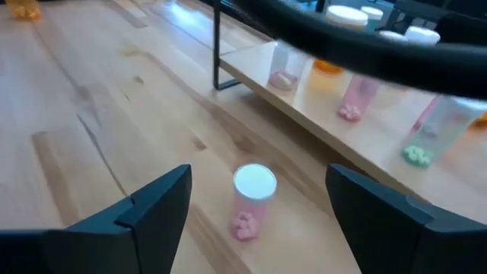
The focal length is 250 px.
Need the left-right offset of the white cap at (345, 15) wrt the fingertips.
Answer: 3.9 in to the right
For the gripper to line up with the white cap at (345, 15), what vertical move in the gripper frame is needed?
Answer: 3.3 in up
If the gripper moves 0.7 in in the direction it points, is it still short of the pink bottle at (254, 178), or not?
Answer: yes
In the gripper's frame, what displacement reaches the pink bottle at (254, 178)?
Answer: 0.1 in to the left, 0.9 in down, 1.6 in forward
